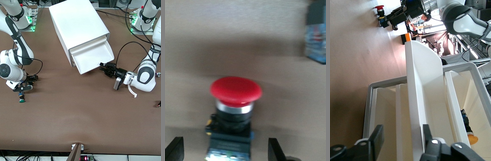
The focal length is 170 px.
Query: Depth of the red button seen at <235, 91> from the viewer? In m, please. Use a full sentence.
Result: The red button seen at <235, 91> is at a depth of 0.120 m.
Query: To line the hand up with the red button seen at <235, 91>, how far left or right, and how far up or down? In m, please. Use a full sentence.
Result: In the wrist camera view, aligning the jaws with the red button seen at <235, 91> takes a move of 0.009 m to the right and 0.059 m up.
